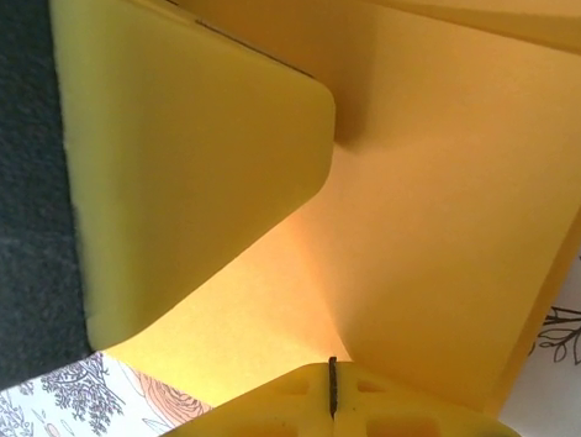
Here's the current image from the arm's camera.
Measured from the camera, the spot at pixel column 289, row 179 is 63 millimeters away.
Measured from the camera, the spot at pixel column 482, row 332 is 81 millimeters away.
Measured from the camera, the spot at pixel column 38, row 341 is 47 millimeters away.
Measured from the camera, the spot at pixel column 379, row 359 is 96 millimeters away.
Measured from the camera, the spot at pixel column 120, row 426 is 175 millimeters away.
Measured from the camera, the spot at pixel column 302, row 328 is 103 millimeters away.
